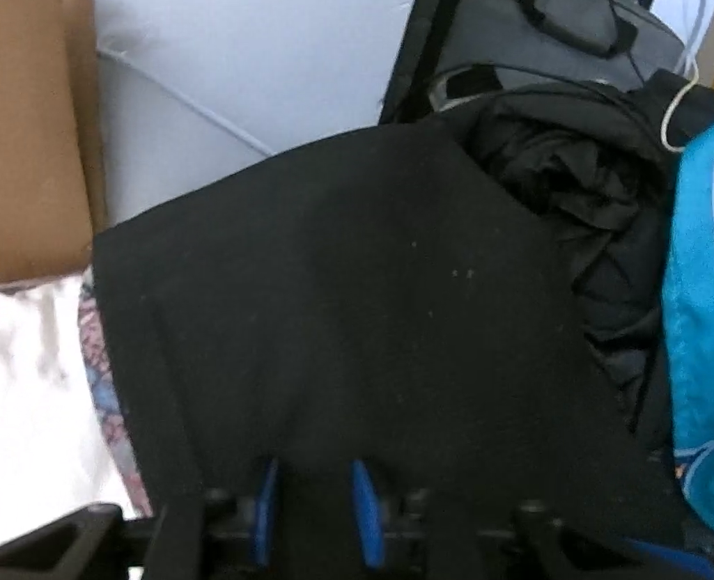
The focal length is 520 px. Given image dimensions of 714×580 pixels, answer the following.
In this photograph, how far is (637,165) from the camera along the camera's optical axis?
297 mm

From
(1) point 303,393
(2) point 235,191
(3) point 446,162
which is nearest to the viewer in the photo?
(1) point 303,393

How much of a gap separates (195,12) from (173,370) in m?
0.217

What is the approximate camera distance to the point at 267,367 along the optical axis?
17.4cm

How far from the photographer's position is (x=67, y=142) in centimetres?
24.8

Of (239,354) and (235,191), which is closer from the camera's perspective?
(239,354)

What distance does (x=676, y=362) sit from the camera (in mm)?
254

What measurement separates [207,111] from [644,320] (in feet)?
0.959

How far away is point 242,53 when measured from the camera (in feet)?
0.946

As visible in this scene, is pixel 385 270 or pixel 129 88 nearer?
pixel 385 270

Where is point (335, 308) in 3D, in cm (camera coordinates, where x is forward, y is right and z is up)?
(19.6, -0.8, -0.7)

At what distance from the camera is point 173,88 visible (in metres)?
0.294

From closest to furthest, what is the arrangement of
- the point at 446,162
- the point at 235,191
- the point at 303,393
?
1. the point at 303,393
2. the point at 235,191
3. the point at 446,162

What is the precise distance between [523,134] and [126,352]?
26.7 cm

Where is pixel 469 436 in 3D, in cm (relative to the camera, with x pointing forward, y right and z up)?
(18.7, 4.3, -5.4)

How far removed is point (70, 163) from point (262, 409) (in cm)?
19.5

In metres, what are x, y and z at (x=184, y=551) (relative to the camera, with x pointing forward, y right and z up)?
(0.074, -0.028, -0.042)

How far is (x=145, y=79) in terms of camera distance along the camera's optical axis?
28.5cm

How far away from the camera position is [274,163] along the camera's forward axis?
25.0 centimetres

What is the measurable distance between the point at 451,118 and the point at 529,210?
0.079 meters

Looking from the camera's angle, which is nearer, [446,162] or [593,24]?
[446,162]

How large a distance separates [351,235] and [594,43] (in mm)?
450

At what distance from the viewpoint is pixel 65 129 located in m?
0.242
